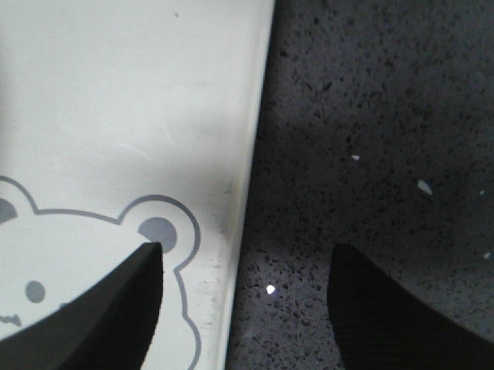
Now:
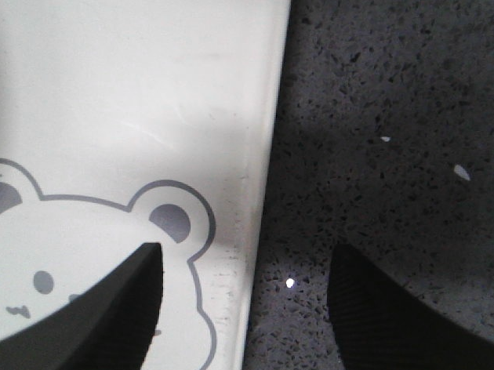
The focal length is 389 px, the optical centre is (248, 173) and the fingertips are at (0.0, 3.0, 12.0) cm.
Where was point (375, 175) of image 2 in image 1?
[347, 189]
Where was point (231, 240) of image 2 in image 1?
[215, 250]
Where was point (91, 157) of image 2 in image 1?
[84, 174]
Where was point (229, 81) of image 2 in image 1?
[214, 105]
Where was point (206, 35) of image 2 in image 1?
[195, 66]
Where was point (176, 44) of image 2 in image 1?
[167, 73]
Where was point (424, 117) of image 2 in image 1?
[389, 138]
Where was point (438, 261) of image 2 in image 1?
[406, 267]
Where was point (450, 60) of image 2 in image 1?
[411, 89]
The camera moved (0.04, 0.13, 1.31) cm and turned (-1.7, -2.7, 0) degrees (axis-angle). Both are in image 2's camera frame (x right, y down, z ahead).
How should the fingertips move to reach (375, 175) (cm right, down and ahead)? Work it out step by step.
In image 1: (347, 189)
Lens distortion: small
Corrected for the turn = (347, 189) rotated by (1.7, 2.7, 0) degrees = (367, 178)
Shift in x = 367 - 375 = -8 px, too small to triangulate
Estimated depth ~ 13.9 cm
Right of the camera = (x - centre x) * depth / focal length = (375 - 248) * 13.9 / 389 = 4.5 cm
Down from the camera = (y - centre y) * depth / focal length = (175 - 173) * 13.9 / 389 = 0.1 cm
Offset = (right, down, depth) - fingertips = (4.5, 0.1, 13.9) - (0.0, 3.0, 12.0) = (4.5, -2.9, 1.9) cm
Would the fingertips close on that exact spot? no
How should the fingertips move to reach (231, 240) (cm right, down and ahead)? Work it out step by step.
In image 1: (215, 250)
Lens distortion: small
Corrected for the turn = (215, 250) rotated by (1.7, 2.7, 0) degrees = (234, 238)
Shift in x = 234 - 231 = 3 px, too small to triangulate
Estimated depth ~ 14.3 cm
Right of the camera = (x - centre x) * depth / focal length = (231 - 248) * 14.3 / 389 = -0.6 cm
Down from the camera = (y - centre y) * depth / focal length = (240 - 173) * 14.3 / 389 = 2.5 cm
Offset = (right, down, depth) - fingertips = (-0.6, 2.5, 14.3) - (0.0, 3.0, 12.0) = (-0.6, -0.5, 2.3) cm
Would the fingertips close on that exact spot? no
